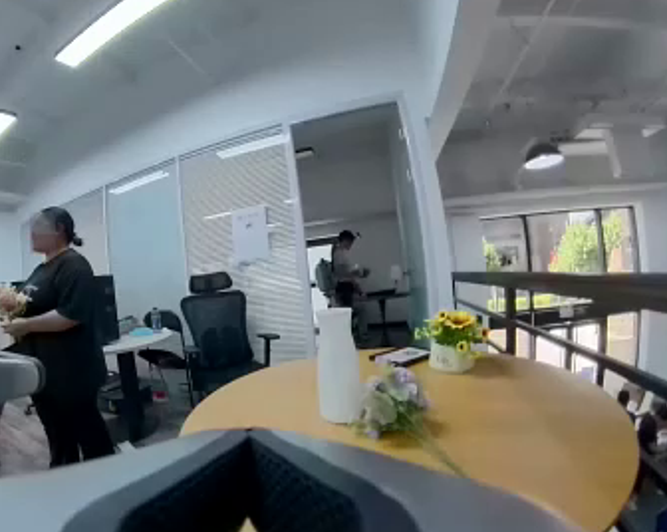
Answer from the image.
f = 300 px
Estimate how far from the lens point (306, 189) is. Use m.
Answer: 4.70 metres
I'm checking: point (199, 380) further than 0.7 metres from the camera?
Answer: yep
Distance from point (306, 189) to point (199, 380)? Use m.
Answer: 3.65 metres
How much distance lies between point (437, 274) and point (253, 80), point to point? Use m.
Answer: 2.11 metres
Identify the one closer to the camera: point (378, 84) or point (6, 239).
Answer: point (378, 84)
